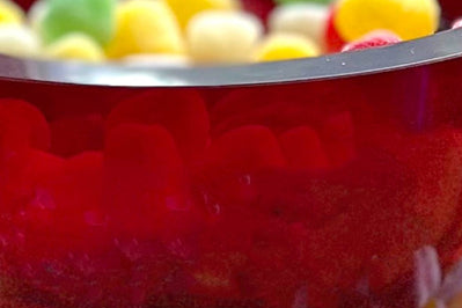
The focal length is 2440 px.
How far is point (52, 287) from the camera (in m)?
0.41
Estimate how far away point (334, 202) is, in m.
0.40
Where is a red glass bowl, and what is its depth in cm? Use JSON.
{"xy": [198, 162], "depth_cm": 39.1}
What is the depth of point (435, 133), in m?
0.40
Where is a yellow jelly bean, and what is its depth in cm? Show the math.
Position in the image: (386, 8)
Opposite edges: (334, 8), (439, 8)
Size in the image = 439 − 334 = 105 px
Actual size ≈ 2.0 cm
Depth = focal length × actual size / size in the image = 2440 × 2.0 / 105 = 46.5 cm
